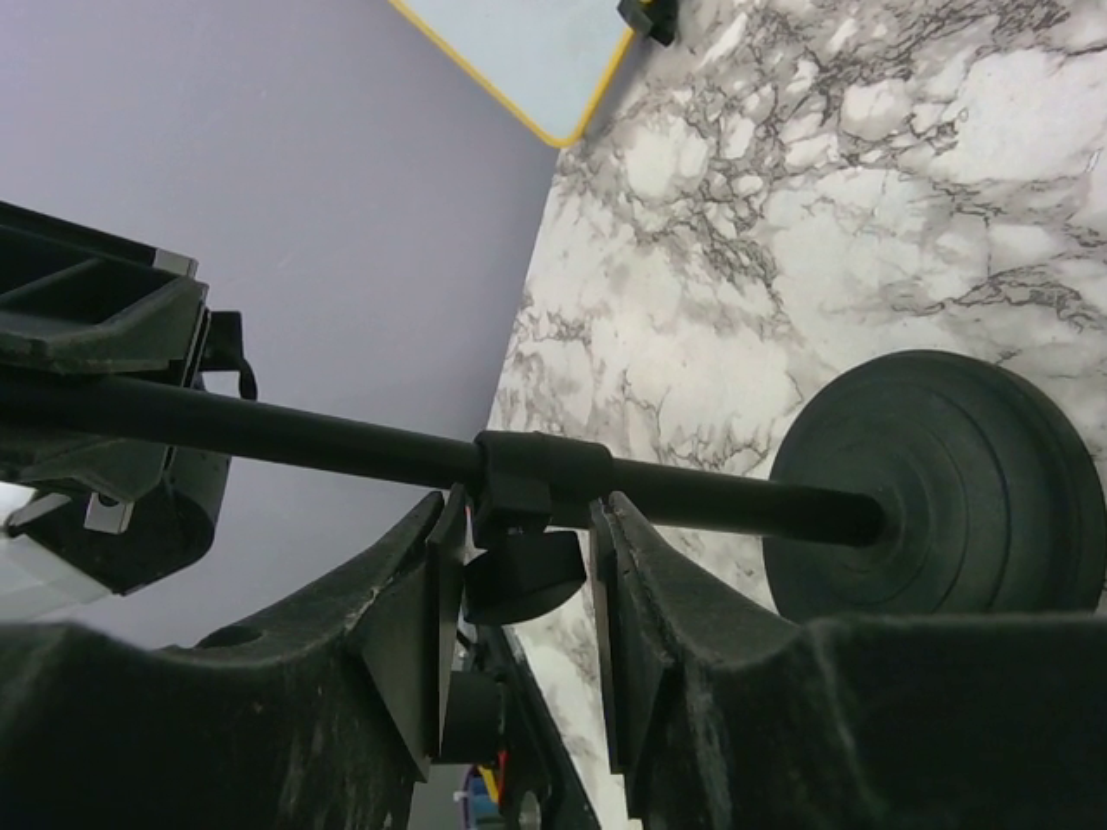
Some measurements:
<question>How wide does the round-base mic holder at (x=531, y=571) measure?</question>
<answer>2.5 centimeters</answer>
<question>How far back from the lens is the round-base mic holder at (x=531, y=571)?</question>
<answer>13.5 centimeters</answer>
